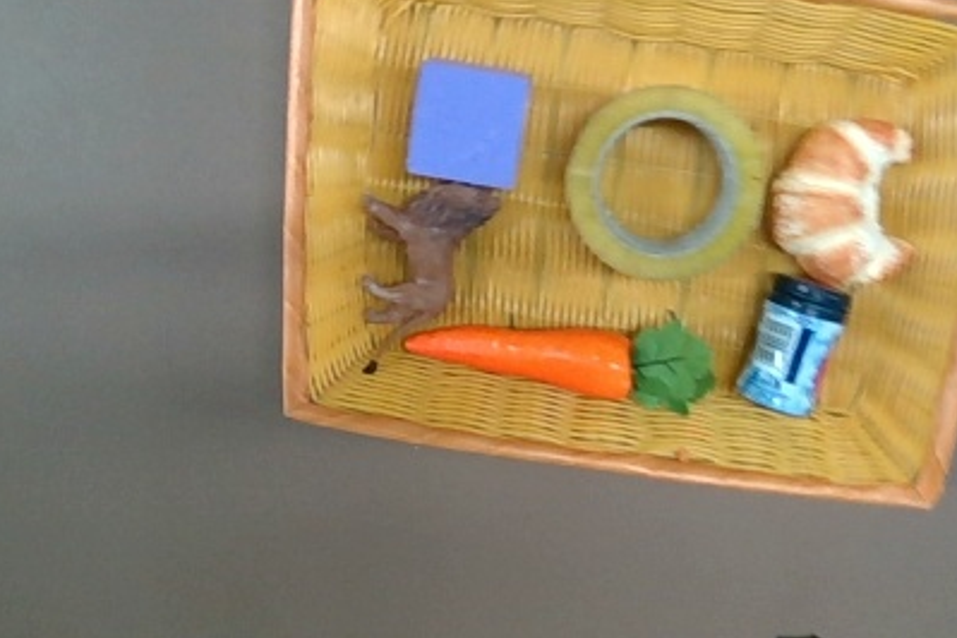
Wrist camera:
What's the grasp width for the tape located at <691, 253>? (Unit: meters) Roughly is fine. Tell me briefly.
Edge to edge, the tape located at <691, 253> spans 0.11 m.
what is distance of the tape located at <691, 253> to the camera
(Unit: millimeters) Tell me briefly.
Relative to the camera, the tape located at <691, 253> sits at a depth of 548 mm.
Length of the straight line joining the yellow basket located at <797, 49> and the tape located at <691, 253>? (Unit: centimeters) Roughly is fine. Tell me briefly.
Straight-line distance, the yellow basket located at <797, 49> to the tape located at <691, 253>: 13 cm.
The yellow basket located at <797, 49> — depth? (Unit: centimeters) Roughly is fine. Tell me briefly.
From the lens, the yellow basket located at <797, 49> is about 54 cm away.
